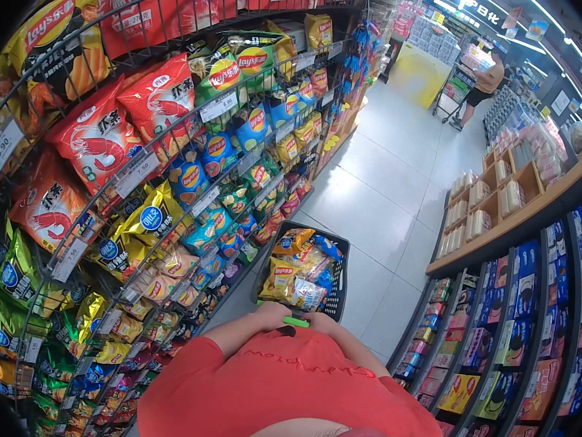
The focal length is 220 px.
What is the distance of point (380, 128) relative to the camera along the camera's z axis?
2313mm

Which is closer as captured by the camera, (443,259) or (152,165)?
(152,165)

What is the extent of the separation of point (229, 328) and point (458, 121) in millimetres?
3907

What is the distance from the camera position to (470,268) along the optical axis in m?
1.127

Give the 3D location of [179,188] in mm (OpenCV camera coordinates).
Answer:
(-315, -84, 574)

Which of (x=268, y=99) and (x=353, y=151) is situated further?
(x=353, y=151)

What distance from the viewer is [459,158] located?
2268 millimetres

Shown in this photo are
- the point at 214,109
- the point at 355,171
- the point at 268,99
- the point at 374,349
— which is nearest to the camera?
the point at 214,109

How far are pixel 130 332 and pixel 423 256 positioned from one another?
6.745 ft

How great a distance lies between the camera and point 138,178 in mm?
332

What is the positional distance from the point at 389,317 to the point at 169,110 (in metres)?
1.705

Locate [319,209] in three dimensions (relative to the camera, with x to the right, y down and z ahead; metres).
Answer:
(0.226, -0.075, 1.774)

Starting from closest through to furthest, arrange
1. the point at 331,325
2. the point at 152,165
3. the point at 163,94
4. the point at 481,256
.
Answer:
the point at 163,94, the point at 152,165, the point at 331,325, the point at 481,256

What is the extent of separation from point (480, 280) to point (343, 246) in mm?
897

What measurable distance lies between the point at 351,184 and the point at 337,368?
1.769 meters

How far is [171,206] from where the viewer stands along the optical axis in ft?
1.605

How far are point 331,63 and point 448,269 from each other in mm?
1505

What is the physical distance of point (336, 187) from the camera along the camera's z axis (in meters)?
1.869

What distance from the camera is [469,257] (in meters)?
1.112

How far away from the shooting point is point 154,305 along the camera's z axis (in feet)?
2.174

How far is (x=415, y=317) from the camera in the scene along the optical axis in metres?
1.344

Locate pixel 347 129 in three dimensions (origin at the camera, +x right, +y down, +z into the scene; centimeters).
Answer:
(53.4, -85.5, 198.8)
